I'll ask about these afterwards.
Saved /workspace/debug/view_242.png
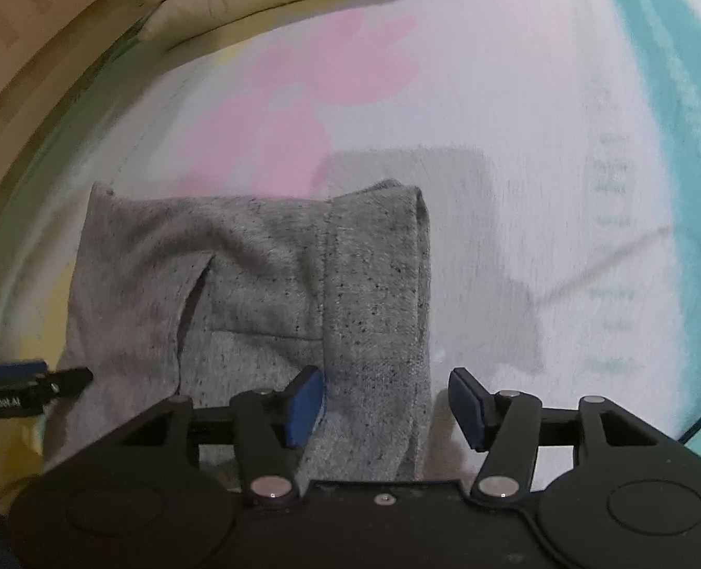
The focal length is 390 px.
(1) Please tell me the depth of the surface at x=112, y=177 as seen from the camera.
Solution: Along the camera's viewing axis, the surface at x=112, y=177 is 375 mm out.
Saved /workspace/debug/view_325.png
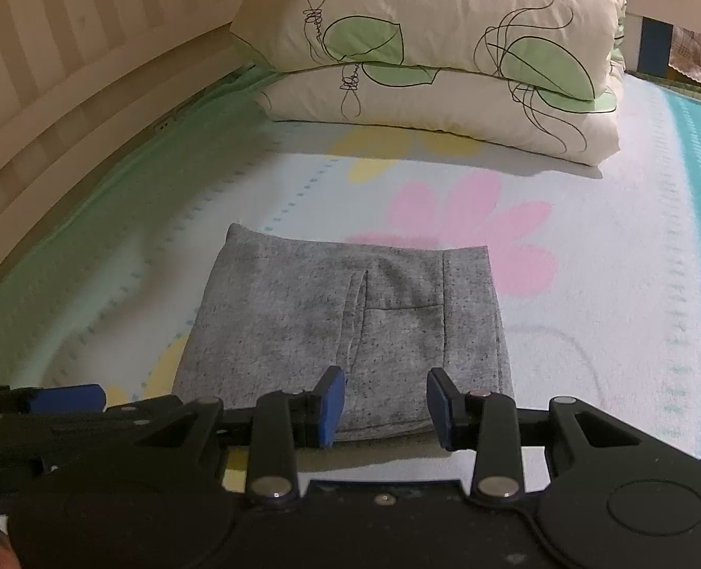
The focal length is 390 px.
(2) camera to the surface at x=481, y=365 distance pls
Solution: From the viewpoint of this photo, the surface at x=481, y=365 is 287 mm away.
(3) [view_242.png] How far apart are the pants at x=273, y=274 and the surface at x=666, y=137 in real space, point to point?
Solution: The 3D distance between the pants at x=273, y=274 and the surface at x=666, y=137 comes to 234 mm.
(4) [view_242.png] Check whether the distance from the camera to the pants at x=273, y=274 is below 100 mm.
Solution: no
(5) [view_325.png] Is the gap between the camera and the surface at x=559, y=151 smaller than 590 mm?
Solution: yes
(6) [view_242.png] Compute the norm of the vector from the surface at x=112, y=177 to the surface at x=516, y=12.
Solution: The surface at x=516, y=12 lies at a distance from the surface at x=112, y=177 of about 457 mm.
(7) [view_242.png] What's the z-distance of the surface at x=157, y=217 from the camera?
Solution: The camera's distance to the surface at x=157, y=217 comes out to 212 mm.
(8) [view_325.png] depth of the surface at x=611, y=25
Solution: The surface at x=611, y=25 appears at a camera distance of 308 mm.
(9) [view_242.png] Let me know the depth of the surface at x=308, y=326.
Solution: From the look of it, the surface at x=308, y=326 is 159 mm from the camera.
